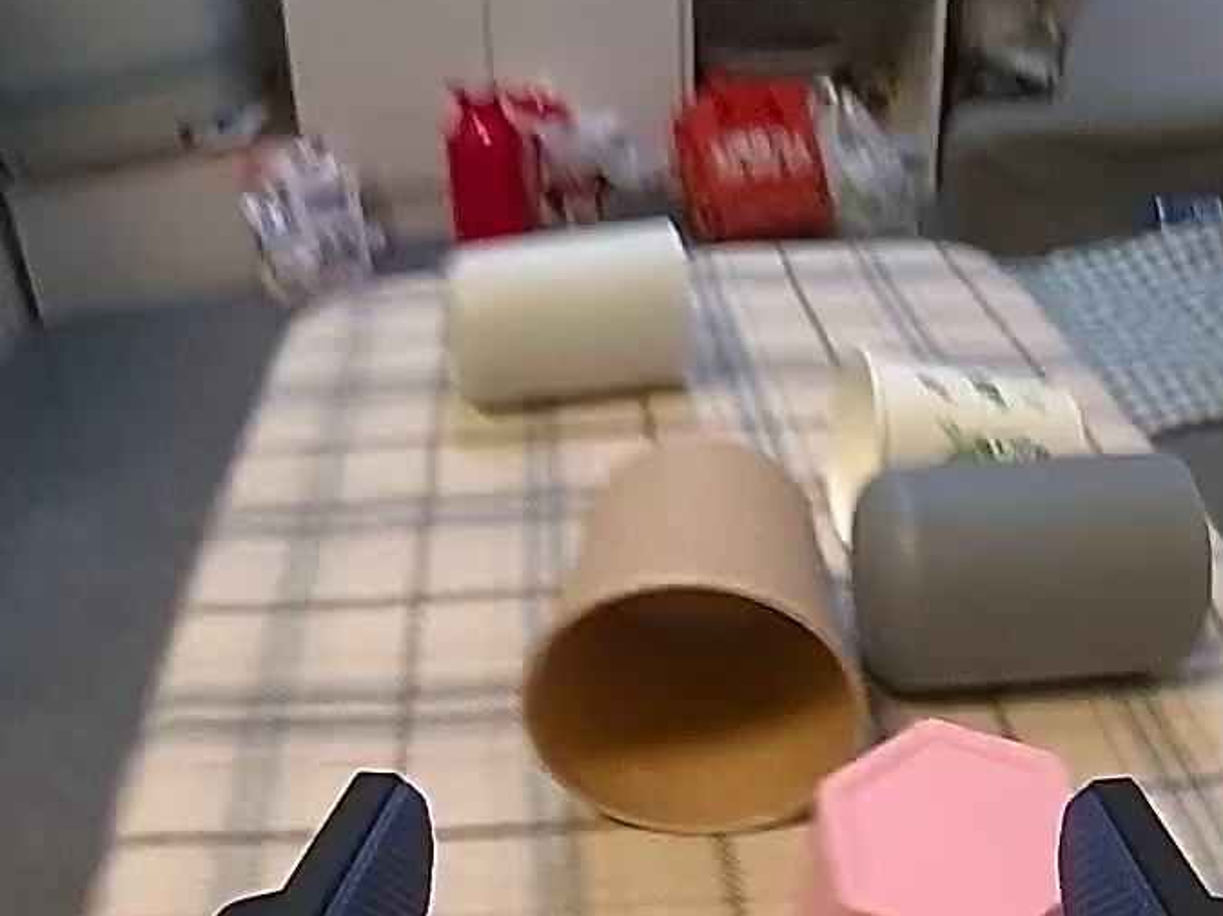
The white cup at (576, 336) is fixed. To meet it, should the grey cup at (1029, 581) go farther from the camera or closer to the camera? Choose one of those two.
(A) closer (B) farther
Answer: B
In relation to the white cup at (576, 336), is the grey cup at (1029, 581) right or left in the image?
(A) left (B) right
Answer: B
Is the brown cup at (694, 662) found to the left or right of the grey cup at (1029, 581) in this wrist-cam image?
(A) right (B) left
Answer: B
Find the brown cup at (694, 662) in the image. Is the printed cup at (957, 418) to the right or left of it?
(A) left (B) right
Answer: B
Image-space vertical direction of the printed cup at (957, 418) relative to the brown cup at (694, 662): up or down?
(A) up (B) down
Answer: A
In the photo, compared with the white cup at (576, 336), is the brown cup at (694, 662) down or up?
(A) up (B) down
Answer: B
